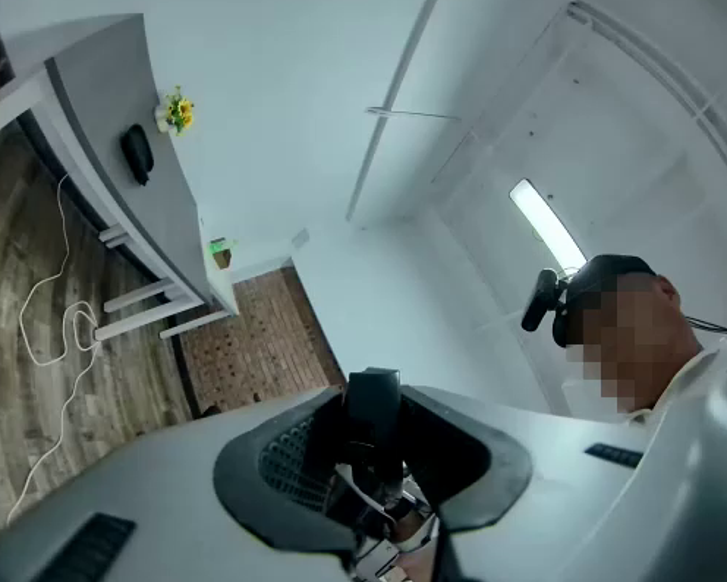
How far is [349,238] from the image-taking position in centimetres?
243.3

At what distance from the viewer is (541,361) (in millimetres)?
1982

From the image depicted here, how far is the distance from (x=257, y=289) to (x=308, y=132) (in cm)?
155.3

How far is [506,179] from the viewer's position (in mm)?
1680

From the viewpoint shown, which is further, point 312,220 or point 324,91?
point 312,220

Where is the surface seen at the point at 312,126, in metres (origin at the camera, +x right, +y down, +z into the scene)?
(-0.323, -1.042, 1.179)

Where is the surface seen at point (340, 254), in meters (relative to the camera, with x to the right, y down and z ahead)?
(-0.244, -0.392, 2.326)

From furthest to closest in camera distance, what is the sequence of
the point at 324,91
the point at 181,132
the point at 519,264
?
the point at 519,264, the point at 324,91, the point at 181,132

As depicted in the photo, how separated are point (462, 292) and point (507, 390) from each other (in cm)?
126.6

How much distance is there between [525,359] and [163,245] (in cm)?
299.8

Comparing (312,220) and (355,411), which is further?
(312,220)

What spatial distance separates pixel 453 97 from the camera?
1.268 m

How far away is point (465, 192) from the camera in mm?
2071

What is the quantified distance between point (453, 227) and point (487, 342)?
4.533 feet

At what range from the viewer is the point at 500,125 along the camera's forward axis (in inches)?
56.88

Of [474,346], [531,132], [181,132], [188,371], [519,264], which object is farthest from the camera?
[474,346]

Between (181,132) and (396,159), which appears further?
(396,159)

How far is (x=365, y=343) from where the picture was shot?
6.674ft

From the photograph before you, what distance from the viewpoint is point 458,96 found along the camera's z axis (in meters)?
1.265

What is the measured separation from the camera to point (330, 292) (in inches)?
84.32

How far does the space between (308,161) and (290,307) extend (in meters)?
1.357

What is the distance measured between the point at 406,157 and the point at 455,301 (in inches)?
64.10

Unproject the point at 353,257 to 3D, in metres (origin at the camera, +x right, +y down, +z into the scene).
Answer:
(-0.103, -0.363, 2.347)
